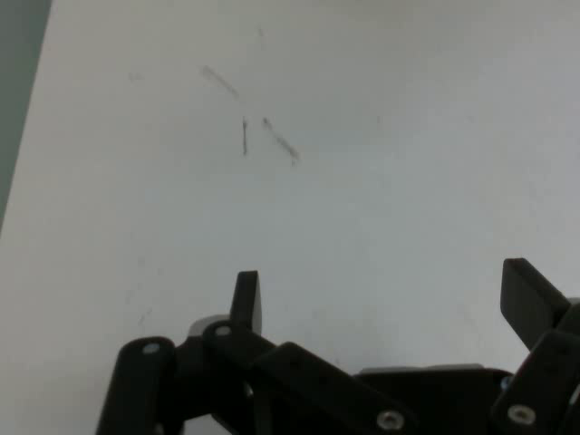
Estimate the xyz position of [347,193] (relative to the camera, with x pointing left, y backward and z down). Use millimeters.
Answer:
(-36, -349, -15)

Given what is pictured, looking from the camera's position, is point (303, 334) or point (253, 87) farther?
point (253, 87)

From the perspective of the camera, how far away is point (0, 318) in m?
0.371

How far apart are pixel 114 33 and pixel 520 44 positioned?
0.297m

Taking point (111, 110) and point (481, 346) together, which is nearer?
point (481, 346)

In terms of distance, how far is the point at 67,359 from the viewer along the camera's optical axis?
353mm

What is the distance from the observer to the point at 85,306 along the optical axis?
1.196 feet

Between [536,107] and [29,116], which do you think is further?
[29,116]

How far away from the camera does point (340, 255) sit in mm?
336

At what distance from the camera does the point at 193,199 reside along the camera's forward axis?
1.210ft

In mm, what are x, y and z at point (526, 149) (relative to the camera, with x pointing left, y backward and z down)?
(-144, -338, -41)

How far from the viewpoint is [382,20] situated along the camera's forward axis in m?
0.389

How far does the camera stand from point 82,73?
1.396 ft

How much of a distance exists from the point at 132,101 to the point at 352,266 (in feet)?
0.677

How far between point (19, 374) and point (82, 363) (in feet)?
0.145

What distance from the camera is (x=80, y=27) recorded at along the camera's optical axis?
1.445 feet

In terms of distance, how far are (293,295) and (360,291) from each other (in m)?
0.041

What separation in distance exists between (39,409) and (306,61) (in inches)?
11.39

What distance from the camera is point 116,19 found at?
0.436m

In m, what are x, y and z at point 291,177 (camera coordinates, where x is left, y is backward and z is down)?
(-0.001, -0.360, -0.026)
